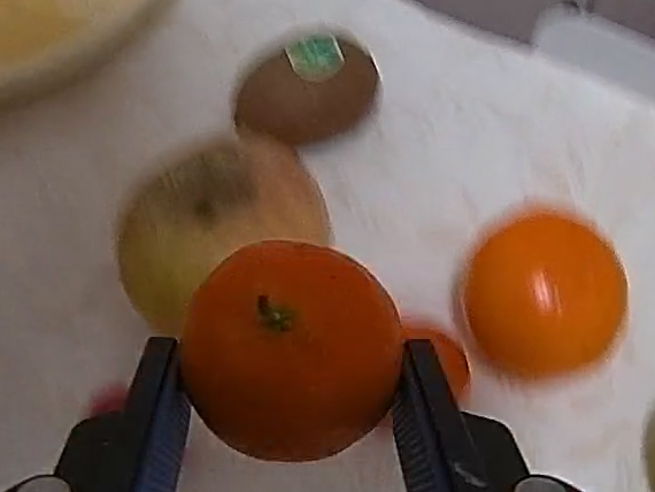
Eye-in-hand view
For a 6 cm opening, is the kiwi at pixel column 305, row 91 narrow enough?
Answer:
yes
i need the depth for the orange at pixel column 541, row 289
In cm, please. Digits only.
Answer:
20.5
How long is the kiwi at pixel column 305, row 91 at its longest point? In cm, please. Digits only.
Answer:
6.1
